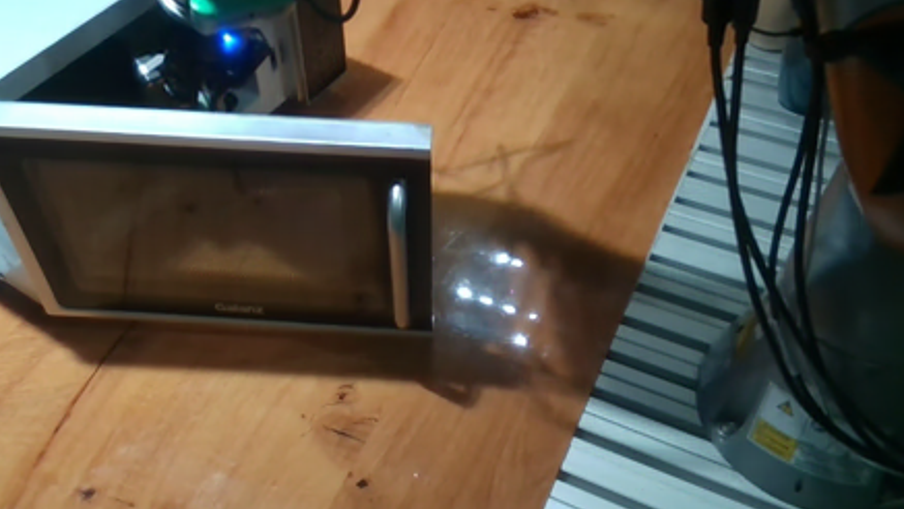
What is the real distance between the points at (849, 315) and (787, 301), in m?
0.048
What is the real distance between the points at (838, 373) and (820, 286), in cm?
6.2
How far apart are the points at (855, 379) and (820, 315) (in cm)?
5.0
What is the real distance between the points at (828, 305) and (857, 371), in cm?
4.9
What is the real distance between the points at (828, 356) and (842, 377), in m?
0.018
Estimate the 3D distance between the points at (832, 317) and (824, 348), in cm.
2.3
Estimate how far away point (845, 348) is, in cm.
65.7
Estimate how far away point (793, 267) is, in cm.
69.6
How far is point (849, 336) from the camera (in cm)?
65.4
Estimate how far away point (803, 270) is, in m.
0.686
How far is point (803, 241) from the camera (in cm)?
69.5
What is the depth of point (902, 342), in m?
0.640
